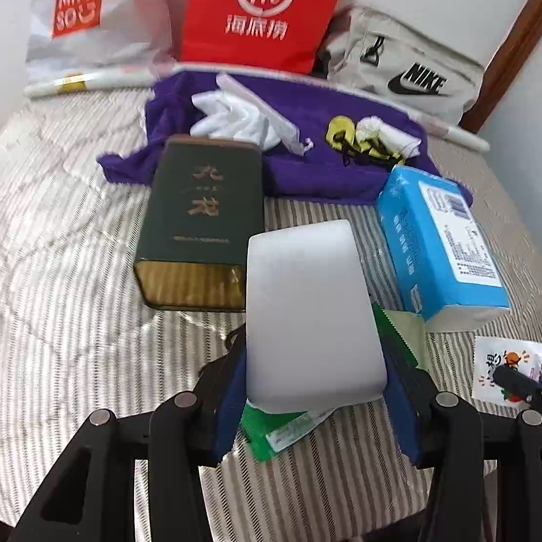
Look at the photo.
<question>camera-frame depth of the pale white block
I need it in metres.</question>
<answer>0.103 m</answer>
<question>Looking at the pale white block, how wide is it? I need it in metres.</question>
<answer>0.048 m</answer>
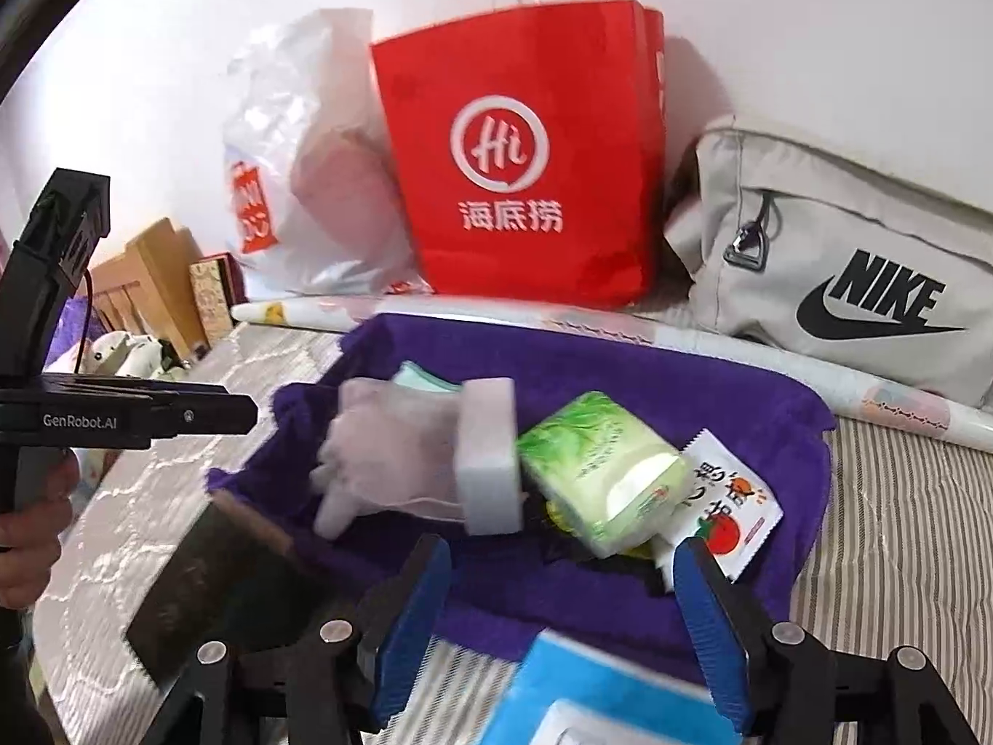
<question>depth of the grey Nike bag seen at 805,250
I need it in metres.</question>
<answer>0.268 m</answer>
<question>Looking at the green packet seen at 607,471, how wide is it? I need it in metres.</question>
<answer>0.055 m</answer>
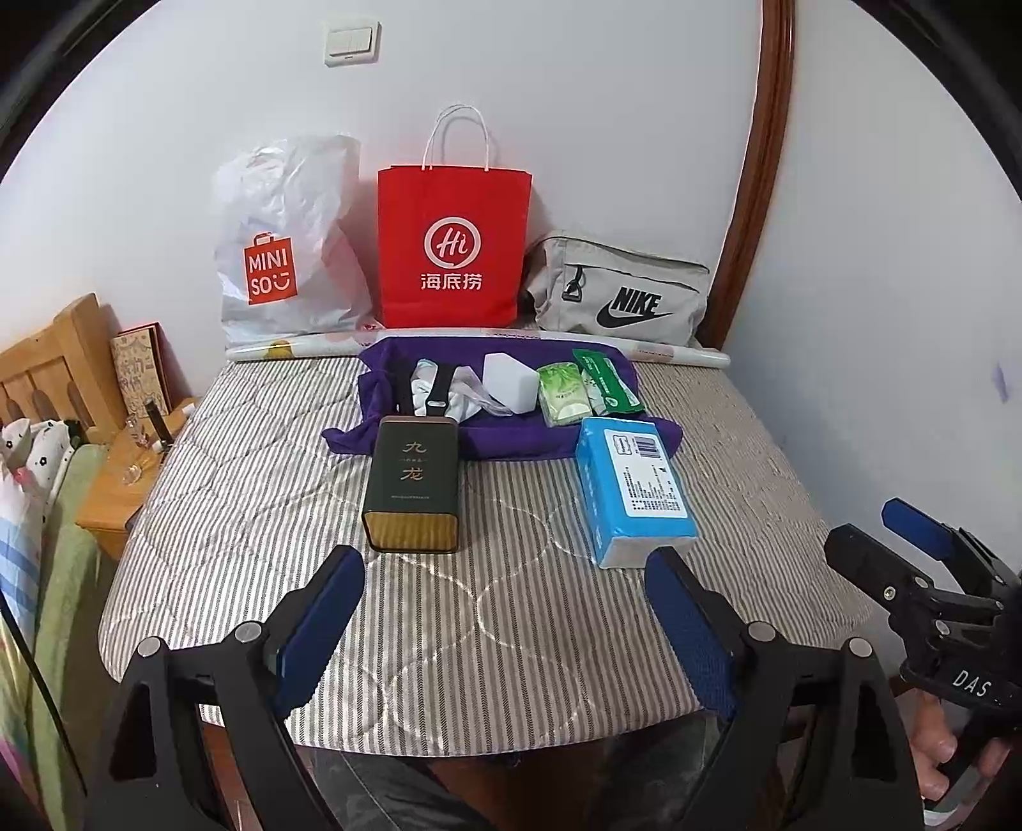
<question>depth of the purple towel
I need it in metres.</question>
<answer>0.416 m</answer>
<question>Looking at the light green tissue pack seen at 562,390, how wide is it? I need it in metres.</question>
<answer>0.058 m</answer>
